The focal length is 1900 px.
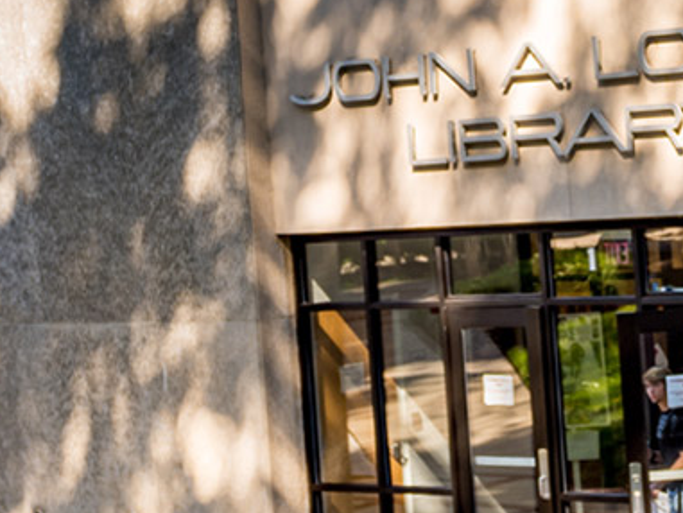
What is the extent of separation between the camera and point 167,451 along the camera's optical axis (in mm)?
15061

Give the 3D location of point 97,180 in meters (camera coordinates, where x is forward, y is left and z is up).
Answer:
(15.30, 1.96, 0.61)

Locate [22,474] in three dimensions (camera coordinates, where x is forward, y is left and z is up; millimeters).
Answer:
(15965, 2687, -1834)

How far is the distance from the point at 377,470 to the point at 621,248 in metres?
2.77

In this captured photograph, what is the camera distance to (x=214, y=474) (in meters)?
14.8

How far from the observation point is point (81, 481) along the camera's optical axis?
614 inches

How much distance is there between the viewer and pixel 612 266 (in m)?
13.2

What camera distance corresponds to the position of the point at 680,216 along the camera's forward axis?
12696 millimetres

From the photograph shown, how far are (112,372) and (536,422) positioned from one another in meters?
3.68

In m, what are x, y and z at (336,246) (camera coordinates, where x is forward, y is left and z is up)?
(14.64, 0.04, 0.08)

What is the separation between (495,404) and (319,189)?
6.89 ft

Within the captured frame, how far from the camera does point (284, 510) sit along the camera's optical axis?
14.7 m

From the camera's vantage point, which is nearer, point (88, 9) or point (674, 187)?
point (674, 187)

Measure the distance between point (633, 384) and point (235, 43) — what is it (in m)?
4.08

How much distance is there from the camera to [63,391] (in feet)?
51.3

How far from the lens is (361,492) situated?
1465 centimetres

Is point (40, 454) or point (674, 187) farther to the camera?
point (40, 454)

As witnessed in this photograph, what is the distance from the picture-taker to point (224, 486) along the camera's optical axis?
14764mm

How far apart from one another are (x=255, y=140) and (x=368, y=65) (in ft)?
3.72

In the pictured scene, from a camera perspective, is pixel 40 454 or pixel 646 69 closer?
pixel 646 69

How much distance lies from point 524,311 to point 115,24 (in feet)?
13.4
